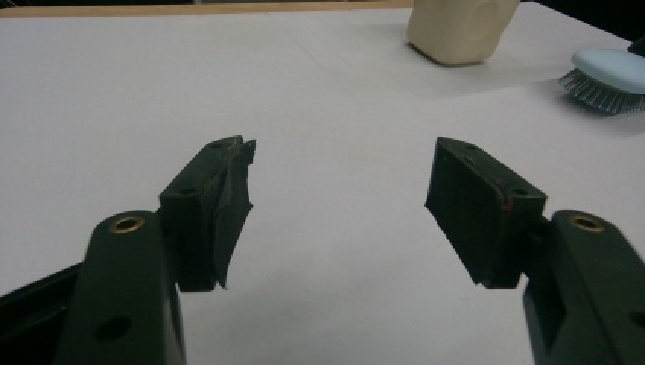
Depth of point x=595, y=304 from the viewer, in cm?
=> ~5.3 centimetres
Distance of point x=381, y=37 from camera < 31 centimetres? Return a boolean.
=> false
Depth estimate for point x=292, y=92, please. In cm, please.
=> ~27.2 centimetres
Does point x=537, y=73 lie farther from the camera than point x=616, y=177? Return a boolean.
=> true
